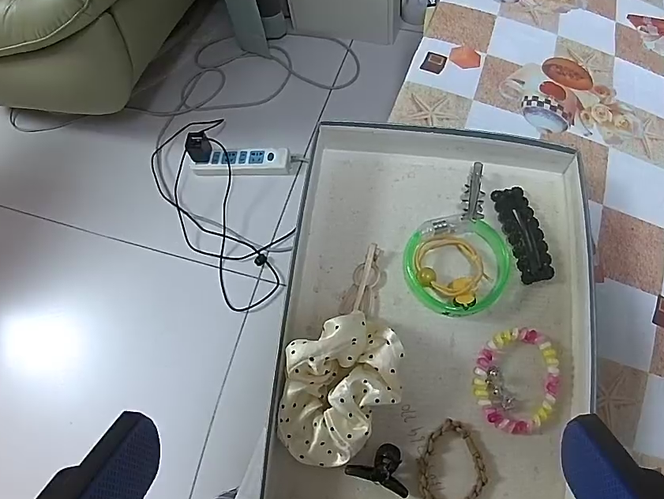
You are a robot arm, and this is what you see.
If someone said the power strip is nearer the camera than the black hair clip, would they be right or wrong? wrong
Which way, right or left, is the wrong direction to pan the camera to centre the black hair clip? left
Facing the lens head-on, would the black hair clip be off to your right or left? left
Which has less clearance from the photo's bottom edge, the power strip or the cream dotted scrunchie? the cream dotted scrunchie
